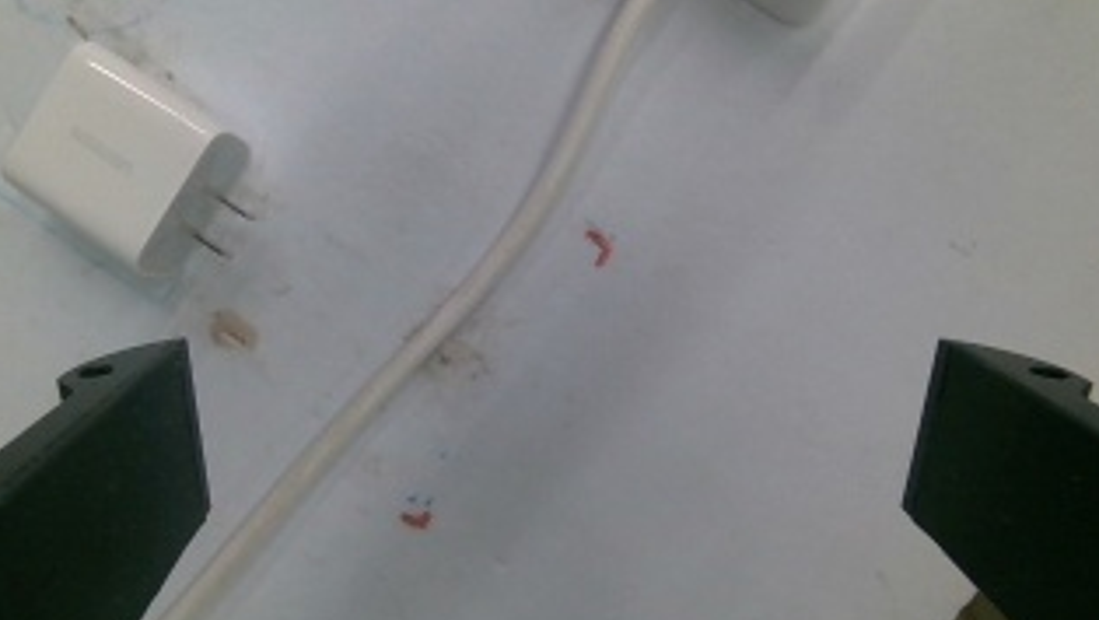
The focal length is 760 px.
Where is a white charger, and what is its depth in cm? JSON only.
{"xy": [127, 180], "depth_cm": 20.4}
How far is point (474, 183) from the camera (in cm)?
22.5
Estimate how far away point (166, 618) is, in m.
0.23
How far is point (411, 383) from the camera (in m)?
0.23
